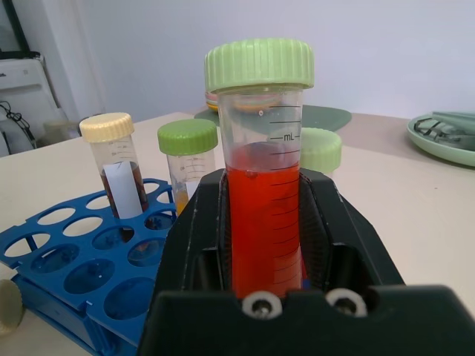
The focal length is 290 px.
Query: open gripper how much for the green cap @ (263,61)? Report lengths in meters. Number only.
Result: 0.011
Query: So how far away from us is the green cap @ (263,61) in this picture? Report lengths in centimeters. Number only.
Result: 7.3
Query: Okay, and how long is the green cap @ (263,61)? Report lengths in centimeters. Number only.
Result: 3.0
